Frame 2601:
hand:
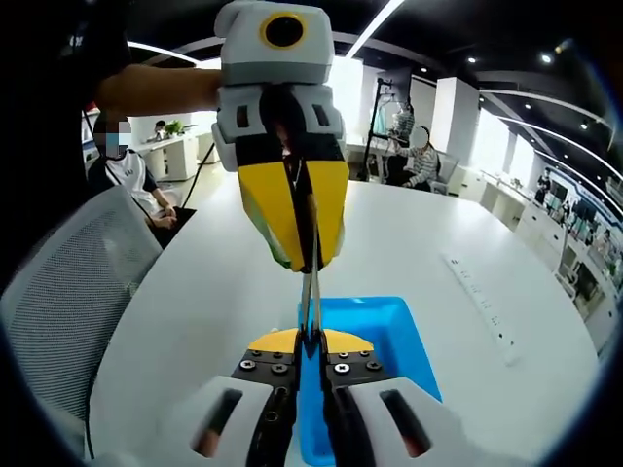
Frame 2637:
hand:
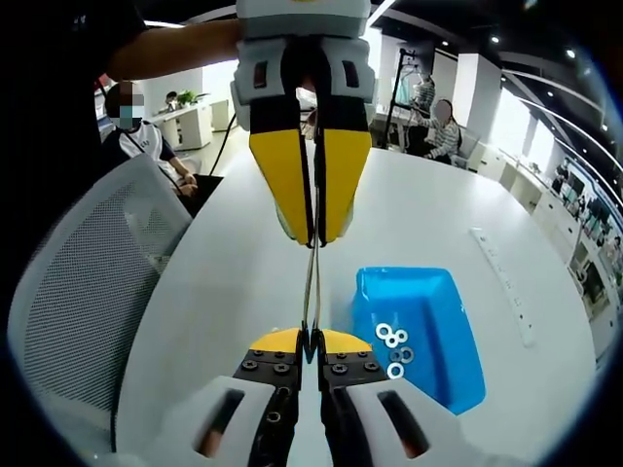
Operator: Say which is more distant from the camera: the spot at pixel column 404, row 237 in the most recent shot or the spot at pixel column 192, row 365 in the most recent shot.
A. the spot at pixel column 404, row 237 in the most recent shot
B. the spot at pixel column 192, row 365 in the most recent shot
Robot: A.
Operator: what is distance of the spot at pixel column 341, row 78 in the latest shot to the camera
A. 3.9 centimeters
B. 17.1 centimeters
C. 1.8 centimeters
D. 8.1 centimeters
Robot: D.
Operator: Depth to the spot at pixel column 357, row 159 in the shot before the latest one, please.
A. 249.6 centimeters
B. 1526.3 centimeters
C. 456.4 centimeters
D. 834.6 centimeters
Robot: A.
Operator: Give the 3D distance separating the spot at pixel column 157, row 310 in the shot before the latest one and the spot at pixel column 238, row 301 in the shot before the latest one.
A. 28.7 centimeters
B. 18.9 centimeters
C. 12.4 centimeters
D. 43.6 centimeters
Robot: C.
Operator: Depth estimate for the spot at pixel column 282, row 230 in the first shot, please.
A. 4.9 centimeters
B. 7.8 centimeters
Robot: B.
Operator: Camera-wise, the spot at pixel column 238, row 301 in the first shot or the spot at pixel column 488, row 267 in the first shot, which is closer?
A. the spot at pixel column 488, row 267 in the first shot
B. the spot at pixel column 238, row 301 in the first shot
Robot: B.
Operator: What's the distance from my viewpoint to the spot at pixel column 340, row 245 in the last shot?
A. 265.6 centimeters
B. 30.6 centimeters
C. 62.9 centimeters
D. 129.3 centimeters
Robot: B.
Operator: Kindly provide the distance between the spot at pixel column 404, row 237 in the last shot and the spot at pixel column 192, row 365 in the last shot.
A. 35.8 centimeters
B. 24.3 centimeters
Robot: A.
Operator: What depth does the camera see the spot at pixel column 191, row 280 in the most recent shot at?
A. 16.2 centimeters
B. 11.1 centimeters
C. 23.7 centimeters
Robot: C.
